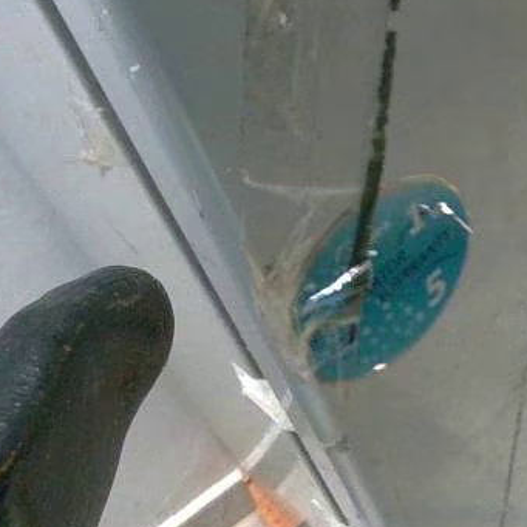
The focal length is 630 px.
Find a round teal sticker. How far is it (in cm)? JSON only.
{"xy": [357, 319], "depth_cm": 19.7}
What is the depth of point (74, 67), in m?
0.16
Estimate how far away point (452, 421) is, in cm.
25.7
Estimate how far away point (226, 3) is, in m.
0.13
